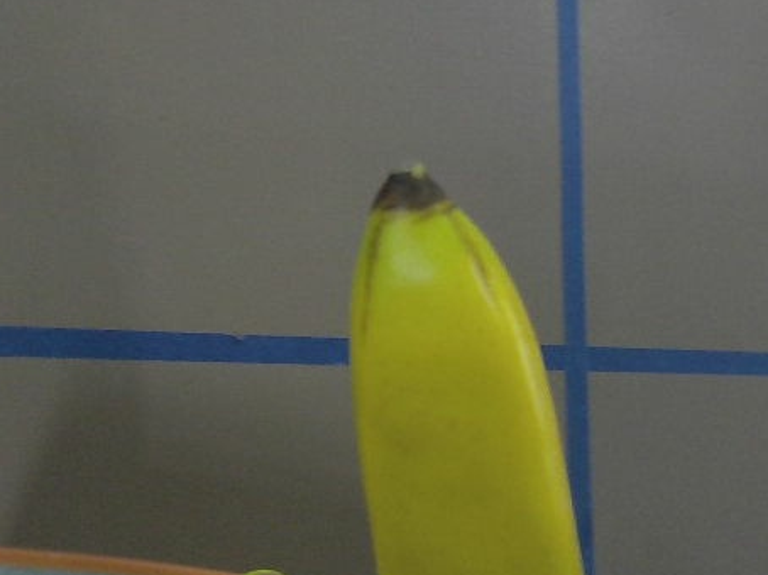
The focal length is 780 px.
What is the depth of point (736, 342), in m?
0.345
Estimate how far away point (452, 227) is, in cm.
14.1
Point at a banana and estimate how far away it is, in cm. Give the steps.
Pixel: (464, 479)
Endpoints: (355, 419), (549, 389)
Apparent span = √((549 − 355)² + (419 − 389)²) = 196 px
Physical span ≈ 3.4 cm
Distance = focal length × physical span / apparent span = 780 × 3.4 / 196 = 13.5 cm
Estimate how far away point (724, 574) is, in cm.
32.7
